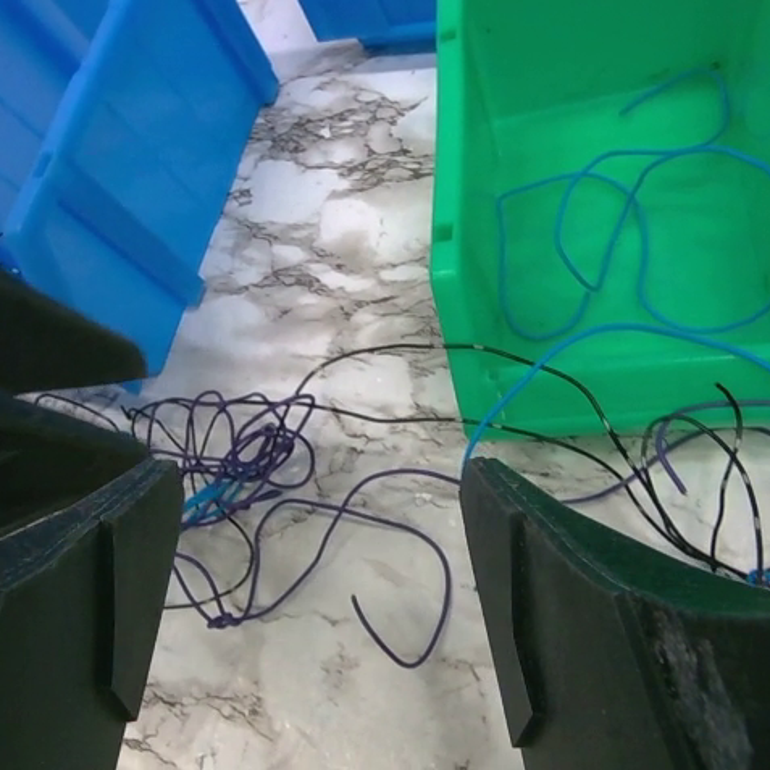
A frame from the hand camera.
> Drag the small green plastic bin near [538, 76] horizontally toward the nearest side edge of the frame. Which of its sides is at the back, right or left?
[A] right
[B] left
[B]
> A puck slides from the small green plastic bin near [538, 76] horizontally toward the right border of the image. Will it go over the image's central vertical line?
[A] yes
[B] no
[B]
